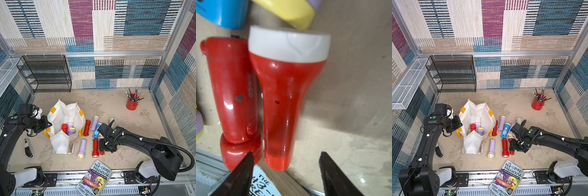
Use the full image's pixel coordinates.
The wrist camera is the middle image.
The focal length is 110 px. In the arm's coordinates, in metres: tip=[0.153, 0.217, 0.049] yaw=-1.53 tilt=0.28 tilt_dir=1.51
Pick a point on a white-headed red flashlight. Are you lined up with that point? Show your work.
White-headed red flashlight: at (284, 95)
Where the gripper would land: (289, 155)
Error right in the image ≈ -0.002 m
Error up in the image ≈ 0.058 m
Image right, in the arm's axes = (cos(yaw), sin(yaw)) = (cos(-1.53), sin(-1.53)) = (0.041, -0.999)
Image up, in the arm's axes = (-sin(yaw), cos(yaw)) = (0.999, 0.041)
Move = error right * image right + error up * image up = -0.002 * (0.041, -0.999) + 0.058 * (0.999, 0.041) = (0.058, 0.004) m
New position = tip + move = (0.153, 0.217) + (0.058, 0.004) = (0.211, 0.221) m
Length of the move = sqrt(0.058^2 + 0.004^2) = 0.058 m
Lined up (within 0.02 m)? 0.058 >= 0.02, so no
